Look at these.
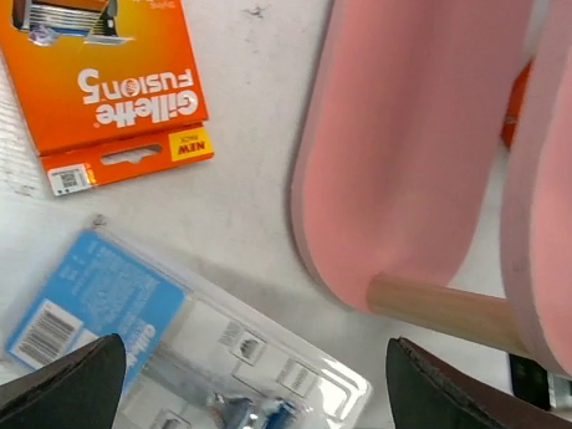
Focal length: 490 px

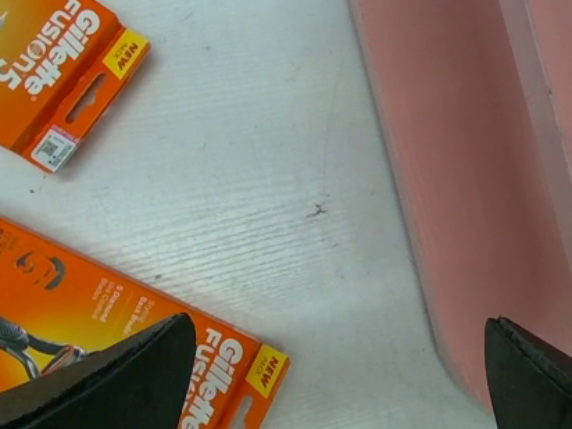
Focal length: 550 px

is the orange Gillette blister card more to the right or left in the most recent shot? Left
